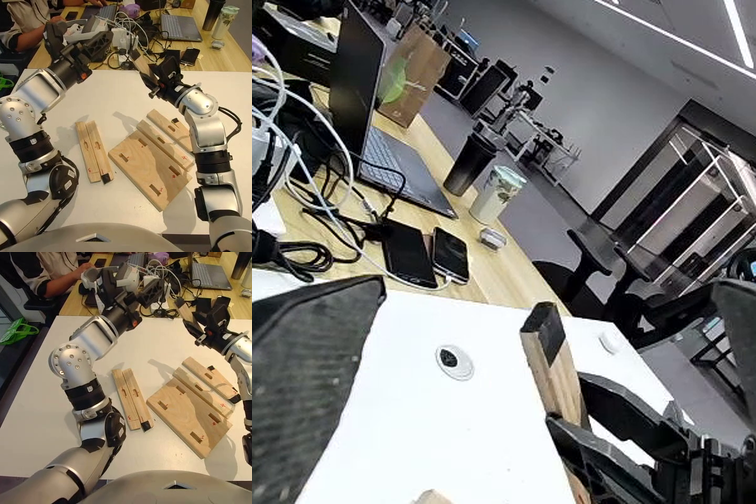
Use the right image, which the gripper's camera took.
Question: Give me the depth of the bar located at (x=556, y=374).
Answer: Roughly 0.196 m

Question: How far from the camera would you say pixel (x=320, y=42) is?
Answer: Roughly 1.104 m

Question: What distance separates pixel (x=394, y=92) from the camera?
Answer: Roughly 1.292 m

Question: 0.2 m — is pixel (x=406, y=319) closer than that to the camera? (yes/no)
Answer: No

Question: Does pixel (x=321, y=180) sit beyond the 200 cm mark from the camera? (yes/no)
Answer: No

